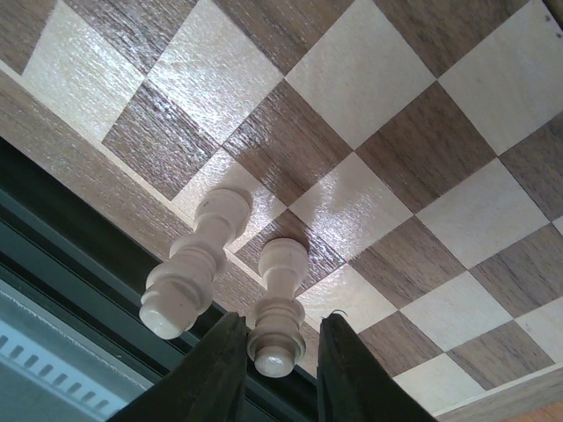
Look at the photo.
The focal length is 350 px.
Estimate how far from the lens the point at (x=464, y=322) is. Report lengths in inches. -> ~5.3 inches
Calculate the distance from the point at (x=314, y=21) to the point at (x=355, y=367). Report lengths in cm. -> ~8.5 centimetres
